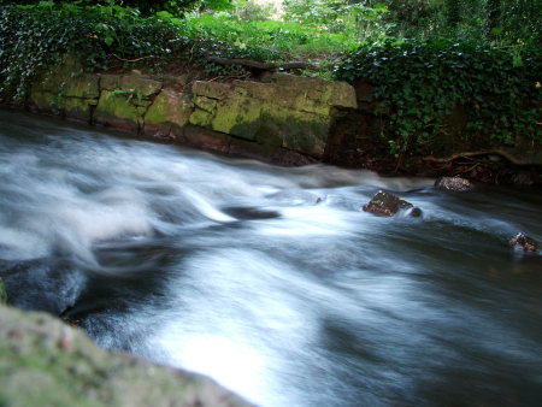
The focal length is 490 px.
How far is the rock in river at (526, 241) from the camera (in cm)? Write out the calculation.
Edge pixels: (512, 237), (538, 250)
Physical size ≈ 31.9 cm
Size in the image = sqrt((538 - 512)^2 + (250 - 237)^2) = 29 px
Distance = focal length * physical size / size in the image = 490 * 31.9 / 29 = 539.0 cm
